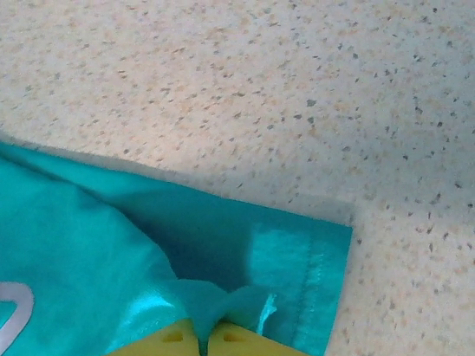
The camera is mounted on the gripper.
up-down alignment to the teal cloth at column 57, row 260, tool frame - Down 0.046 meters
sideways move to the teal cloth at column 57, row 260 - Left 0.088 meters
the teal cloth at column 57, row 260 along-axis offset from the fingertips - 0.103 meters
